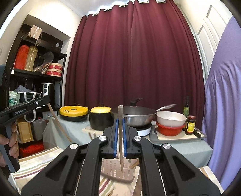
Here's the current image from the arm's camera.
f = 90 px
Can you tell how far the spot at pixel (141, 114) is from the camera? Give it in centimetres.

51.2

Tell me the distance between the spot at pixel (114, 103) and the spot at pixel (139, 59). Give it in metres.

0.577

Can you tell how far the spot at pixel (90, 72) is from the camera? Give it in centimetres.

112.6

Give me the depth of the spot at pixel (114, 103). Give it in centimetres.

107.3

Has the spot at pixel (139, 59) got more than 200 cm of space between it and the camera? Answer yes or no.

No

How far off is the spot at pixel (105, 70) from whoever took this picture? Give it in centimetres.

109.8

